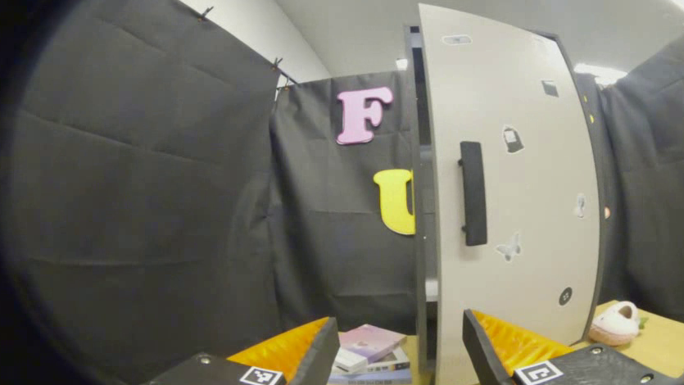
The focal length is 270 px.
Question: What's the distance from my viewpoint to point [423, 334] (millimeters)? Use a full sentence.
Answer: The distance from the camera to point [423, 334] is 426mm.

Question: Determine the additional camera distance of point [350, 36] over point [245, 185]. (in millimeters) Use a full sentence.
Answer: How much farther point [350, 36] is than point [245, 185] from the camera: 1449mm.

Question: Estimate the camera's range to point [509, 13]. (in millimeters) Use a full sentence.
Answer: Point [509, 13] is at a depth of 1600mm.

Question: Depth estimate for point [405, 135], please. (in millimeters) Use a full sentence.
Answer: Looking through the camera, point [405, 135] is about 1199mm away.

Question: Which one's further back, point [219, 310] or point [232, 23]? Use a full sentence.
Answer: In this photo, of point [219, 310] and point [232, 23], the more distant one is point [232, 23].

